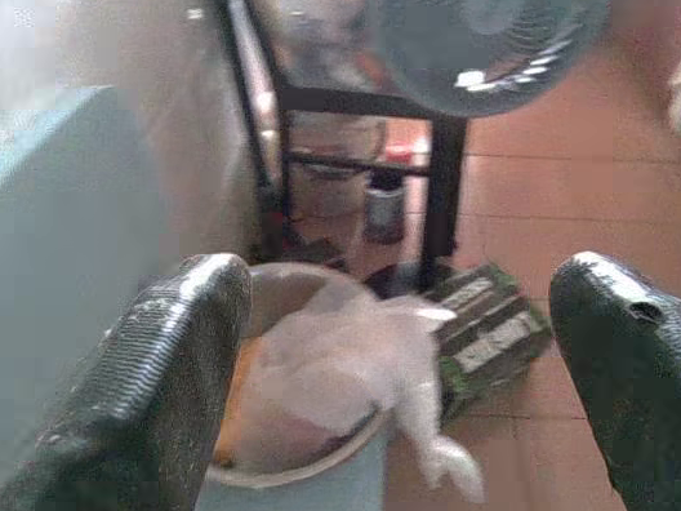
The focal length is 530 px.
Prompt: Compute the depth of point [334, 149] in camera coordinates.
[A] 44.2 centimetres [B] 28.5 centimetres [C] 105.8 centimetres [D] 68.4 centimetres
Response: C

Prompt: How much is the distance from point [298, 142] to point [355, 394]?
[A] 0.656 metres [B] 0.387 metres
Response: A

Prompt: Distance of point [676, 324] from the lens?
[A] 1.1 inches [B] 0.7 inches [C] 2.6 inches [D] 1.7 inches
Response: C

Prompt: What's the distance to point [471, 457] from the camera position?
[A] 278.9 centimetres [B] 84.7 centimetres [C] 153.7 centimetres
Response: B

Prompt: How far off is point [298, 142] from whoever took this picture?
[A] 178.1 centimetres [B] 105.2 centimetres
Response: B

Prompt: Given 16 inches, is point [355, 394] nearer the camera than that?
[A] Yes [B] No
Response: B

